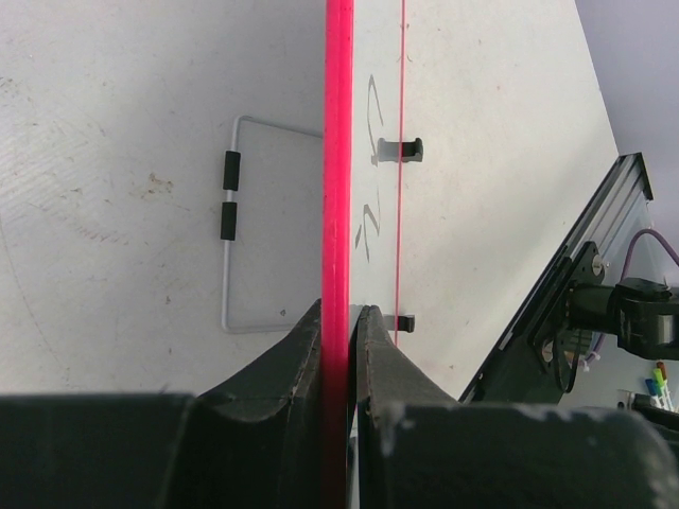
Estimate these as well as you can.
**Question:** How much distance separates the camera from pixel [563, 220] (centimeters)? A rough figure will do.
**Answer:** 60 cm

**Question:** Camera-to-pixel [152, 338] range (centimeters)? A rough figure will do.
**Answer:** 30 cm

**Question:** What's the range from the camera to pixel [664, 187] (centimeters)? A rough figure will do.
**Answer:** 72 cm

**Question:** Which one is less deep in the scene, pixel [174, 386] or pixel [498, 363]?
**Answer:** pixel [174, 386]

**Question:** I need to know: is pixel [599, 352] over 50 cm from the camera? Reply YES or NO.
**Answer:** YES

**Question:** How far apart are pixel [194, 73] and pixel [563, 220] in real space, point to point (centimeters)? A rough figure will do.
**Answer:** 50 cm

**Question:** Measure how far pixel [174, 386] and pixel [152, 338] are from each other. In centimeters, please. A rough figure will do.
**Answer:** 4 cm

